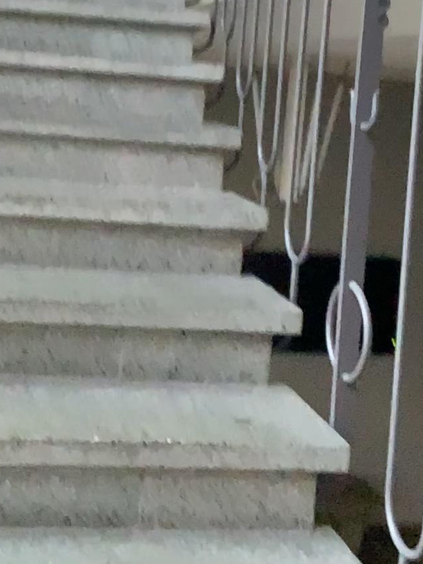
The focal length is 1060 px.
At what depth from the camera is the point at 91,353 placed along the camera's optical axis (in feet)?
6.85

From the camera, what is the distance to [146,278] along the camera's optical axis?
2236mm

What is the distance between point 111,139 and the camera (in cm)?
262

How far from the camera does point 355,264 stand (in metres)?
1.94

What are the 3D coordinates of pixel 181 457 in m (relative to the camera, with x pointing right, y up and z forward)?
(-0.05, -0.29, 1.84)

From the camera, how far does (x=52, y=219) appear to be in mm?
2333

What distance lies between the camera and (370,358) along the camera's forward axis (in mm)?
1968

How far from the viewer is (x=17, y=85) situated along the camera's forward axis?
2.78 metres

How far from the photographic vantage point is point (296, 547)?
1847mm

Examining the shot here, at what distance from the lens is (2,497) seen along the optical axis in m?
1.79
